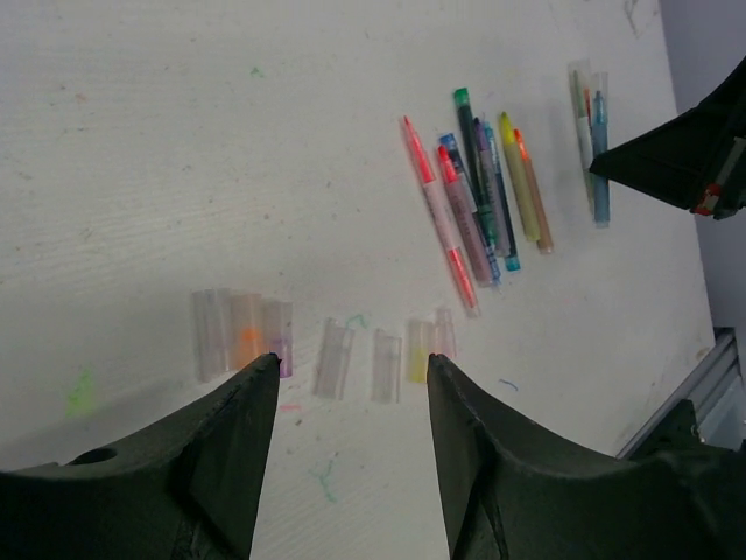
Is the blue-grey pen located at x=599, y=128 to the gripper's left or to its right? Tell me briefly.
For the blue-grey pen located at x=599, y=128, it's right.
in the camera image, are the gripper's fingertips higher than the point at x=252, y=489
Yes.
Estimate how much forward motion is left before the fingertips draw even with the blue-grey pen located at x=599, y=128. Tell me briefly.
322 millimetres from the fingertips.
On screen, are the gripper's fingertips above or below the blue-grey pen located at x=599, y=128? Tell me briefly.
In the picture, the gripper's fingertips are below the blue-grey pen located at x=599, y=128.
